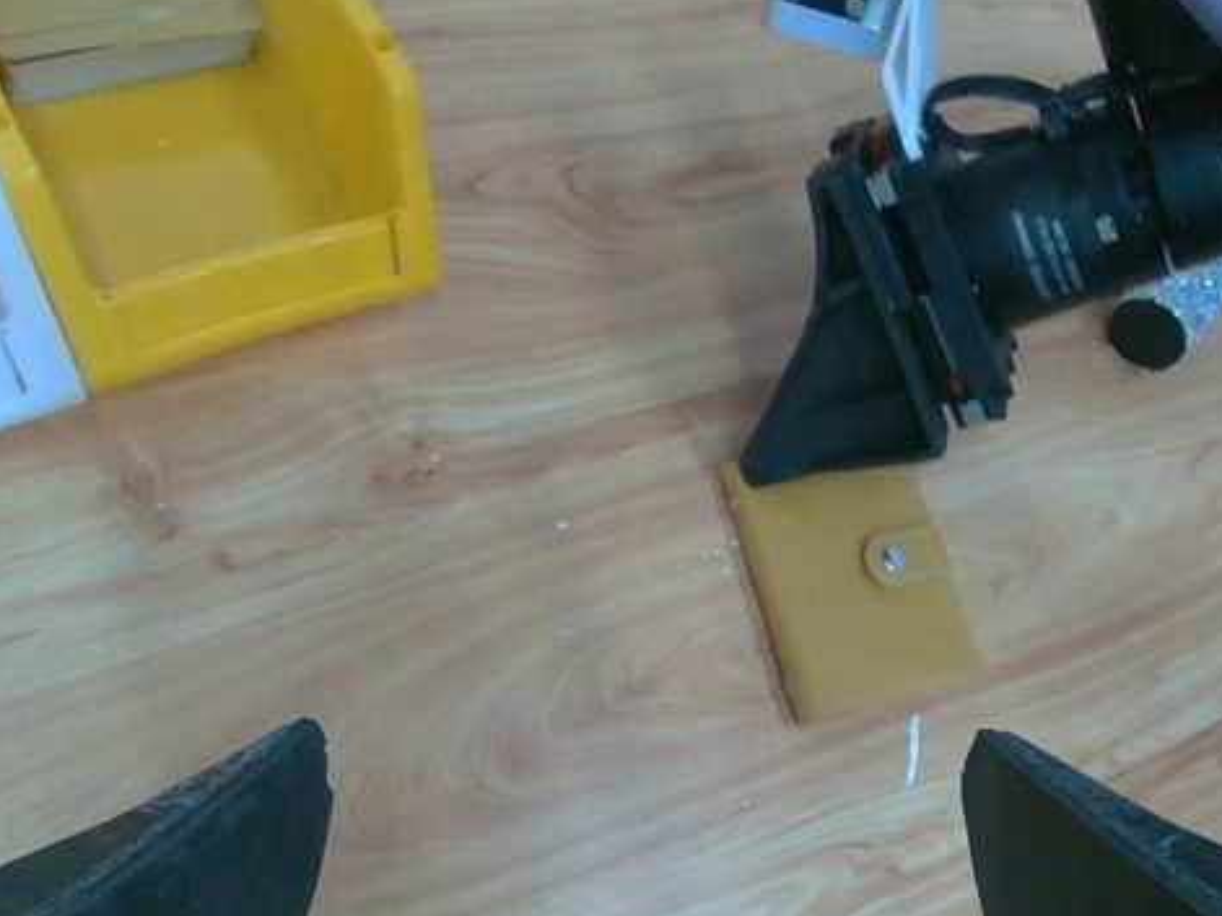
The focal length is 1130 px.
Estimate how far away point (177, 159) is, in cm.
39.1
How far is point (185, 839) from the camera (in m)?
0.102
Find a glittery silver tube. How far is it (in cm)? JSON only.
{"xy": [1166, 310], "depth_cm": 49.5}
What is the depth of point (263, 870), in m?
0.123
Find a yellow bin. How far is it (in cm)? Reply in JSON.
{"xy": [219, 190], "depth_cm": 39.4}
